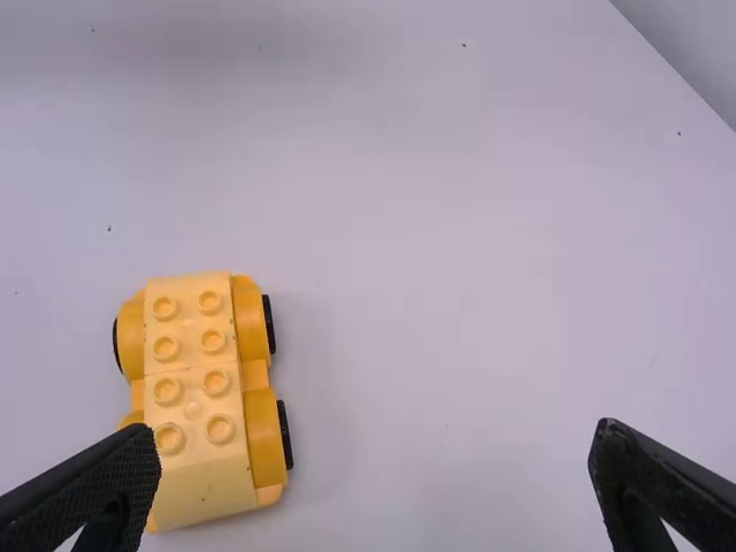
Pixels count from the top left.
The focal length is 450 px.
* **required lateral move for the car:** left
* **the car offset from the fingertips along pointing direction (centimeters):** 4.9
